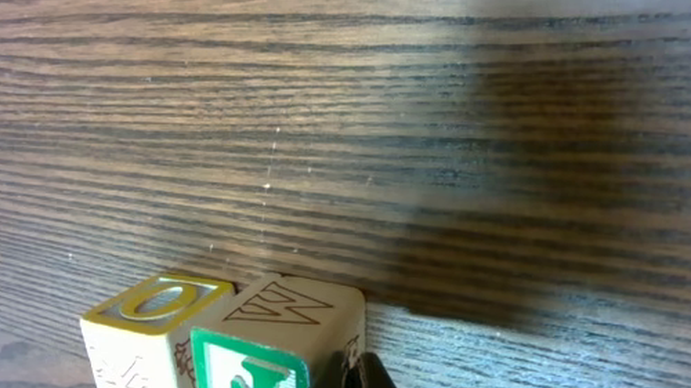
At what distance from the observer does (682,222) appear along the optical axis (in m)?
0.080

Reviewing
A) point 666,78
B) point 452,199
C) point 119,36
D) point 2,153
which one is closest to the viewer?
point 666,78

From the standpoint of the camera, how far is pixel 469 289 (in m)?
0.100

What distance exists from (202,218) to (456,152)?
7.3cm

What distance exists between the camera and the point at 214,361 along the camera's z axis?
95 mm

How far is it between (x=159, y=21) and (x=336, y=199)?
6.4cm

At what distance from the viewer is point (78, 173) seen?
14.3 cm

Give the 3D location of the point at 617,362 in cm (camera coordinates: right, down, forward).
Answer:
(5.7, 3.5, 9.1)

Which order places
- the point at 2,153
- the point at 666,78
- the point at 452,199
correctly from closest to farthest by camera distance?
the point at 666,78
the point at 452,199
the point at 2,153

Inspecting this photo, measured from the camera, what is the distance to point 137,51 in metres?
0.121

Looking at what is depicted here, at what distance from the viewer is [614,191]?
8.4 cm

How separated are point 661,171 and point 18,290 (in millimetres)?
214

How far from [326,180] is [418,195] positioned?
0.022 m

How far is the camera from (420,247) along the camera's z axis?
10.2cm

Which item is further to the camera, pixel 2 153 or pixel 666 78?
pixel 2 153

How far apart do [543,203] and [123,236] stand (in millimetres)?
123

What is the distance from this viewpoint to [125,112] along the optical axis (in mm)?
128

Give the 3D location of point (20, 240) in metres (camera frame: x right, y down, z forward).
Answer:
(-0.122, 0.018, 0.167)

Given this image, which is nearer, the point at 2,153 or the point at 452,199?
the point at 452,199

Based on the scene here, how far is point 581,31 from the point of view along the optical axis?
0.080 meters

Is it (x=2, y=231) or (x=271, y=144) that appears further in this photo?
(x=2, y=231)

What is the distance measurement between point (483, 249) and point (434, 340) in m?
0.027

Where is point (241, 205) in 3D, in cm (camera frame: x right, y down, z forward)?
(-2.8, 0.3, 12.0)
